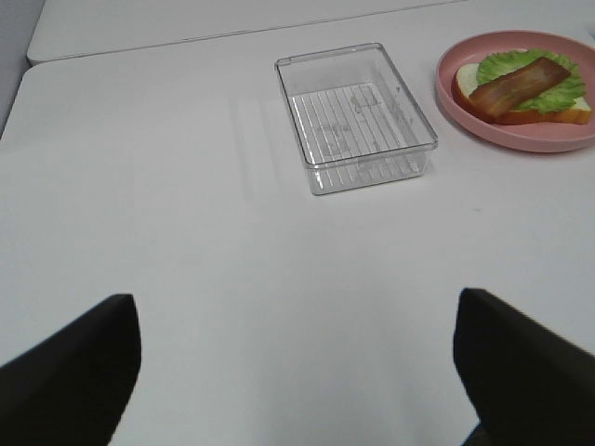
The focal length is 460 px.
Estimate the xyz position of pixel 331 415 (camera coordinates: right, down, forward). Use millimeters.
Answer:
(26, 154, 334)

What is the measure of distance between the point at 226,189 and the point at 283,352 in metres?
0.190

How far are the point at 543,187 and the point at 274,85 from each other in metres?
0.336

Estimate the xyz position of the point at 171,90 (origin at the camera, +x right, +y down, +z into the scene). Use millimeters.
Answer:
(-162, -147, 602)

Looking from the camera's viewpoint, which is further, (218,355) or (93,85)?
(93,85)

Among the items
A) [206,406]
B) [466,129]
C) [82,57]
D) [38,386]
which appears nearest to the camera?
[38,386]

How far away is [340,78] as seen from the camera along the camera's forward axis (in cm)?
58.2

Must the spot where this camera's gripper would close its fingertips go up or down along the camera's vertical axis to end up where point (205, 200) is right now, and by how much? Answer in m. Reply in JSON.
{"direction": "up", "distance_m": 0.034}

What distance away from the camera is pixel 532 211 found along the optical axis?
44.6cm

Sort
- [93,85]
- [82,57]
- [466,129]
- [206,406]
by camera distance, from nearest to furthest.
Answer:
1. [206,406]
2. [466,129]
3. [93,85]
4. [82,57]

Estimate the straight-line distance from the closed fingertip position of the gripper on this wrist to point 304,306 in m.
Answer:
0.276

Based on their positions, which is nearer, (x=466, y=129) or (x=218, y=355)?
(x=218, y=355)

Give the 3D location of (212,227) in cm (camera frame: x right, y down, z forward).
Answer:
(-8.2, 2.4, 45.2)

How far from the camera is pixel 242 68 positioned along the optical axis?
2.060 ft

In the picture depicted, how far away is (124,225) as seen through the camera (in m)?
0.459

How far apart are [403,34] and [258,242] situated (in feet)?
1.329

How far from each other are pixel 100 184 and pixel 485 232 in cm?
39.7

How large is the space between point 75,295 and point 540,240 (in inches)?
16.62

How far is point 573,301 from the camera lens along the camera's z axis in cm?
38.3

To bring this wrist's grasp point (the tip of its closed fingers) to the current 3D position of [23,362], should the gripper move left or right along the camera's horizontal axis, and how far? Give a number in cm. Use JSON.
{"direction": "left", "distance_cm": 4.9}

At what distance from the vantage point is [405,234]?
436mm

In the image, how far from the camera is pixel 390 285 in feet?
1.314

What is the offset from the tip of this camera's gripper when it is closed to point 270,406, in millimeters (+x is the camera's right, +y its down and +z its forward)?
(-19, 119, 219)

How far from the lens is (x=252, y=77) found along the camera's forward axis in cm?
61.4

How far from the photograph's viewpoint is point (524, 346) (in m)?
0.090

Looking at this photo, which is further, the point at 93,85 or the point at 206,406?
the point at 93,85

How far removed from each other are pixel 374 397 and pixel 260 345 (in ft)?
0.314
